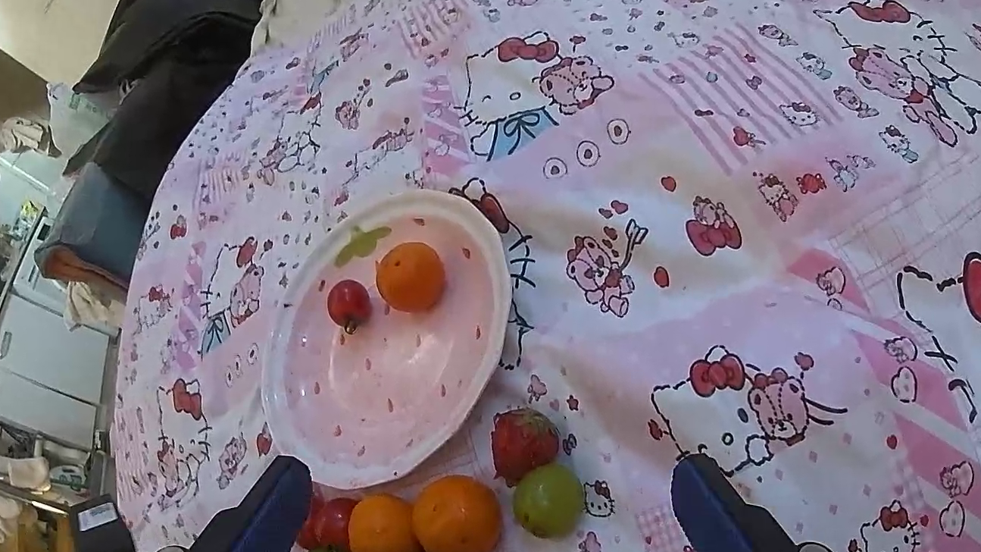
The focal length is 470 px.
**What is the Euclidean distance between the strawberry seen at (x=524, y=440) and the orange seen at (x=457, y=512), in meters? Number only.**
0.045

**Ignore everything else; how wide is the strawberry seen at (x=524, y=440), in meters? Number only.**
0.031

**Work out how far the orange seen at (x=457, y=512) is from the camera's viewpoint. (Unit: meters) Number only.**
0.197

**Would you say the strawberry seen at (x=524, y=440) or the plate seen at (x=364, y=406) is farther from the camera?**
plate

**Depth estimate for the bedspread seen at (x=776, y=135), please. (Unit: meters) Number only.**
0.186

